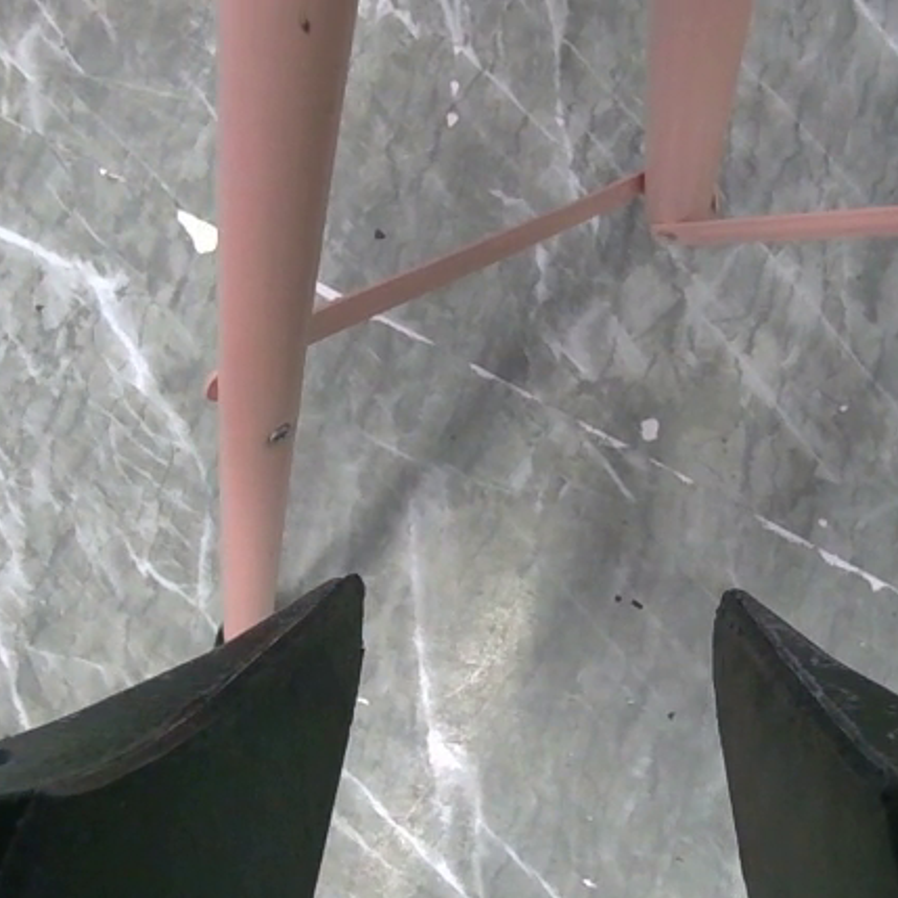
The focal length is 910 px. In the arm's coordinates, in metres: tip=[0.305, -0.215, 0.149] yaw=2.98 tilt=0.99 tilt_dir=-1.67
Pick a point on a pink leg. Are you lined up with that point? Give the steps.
Pink leg: at (277, 235)
Spot straight below the gripper: (592, 595)
Error right in the image ≈ -0.034 m
Error up in the image ≈ 0.051 m
Image right, in the arm's axes = (cos(yaw), sin(yaw)) = (cos(2.98), sin(2.98)) = (-0.987, 0.161)
Image up, in the arm's axes = (-sin(yaw), cos(yaw)) = (-0.161, -0.987)
Move = error right × image right + error up × image up = -0.034 × (-0.987, 0.161) + 0.051 × (-0.161, -0.987) = (0.025, -0.056) m
Target = tip + move = (0.305, -0.215) + (0.025, -0.056) = (0.330, -0.271) m
Distance to move = √(0.025² + (-0.056)²) = 0.061 m
Lined up (within 0.02 m)? 0.061 ≥ 0.02, so no
